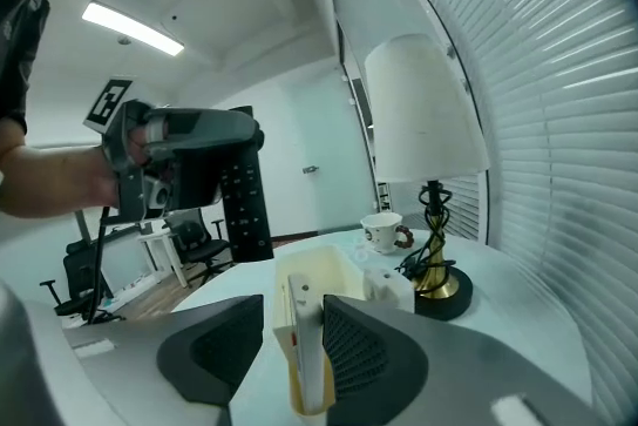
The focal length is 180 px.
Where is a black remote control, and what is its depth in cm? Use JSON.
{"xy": [243, 197], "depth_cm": 16.0}
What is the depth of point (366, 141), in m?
2.14
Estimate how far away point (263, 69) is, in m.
2.27
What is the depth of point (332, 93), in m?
2.11
